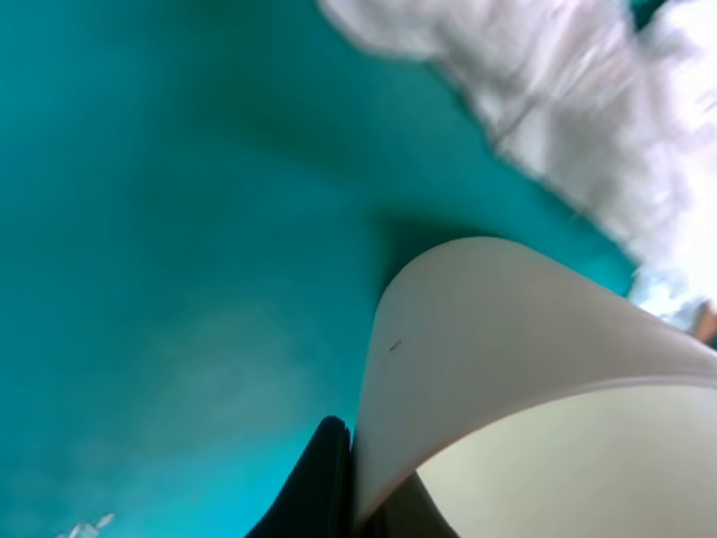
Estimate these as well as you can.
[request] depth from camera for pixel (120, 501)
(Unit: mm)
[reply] 159 mm
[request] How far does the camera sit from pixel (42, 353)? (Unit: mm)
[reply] 137 mm
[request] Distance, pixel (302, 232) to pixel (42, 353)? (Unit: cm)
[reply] 8.2 cm
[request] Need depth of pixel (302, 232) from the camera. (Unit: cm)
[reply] 13.1 cm
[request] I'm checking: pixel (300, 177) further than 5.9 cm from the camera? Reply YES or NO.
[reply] YES
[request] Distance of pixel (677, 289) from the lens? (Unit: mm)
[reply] 127 mm
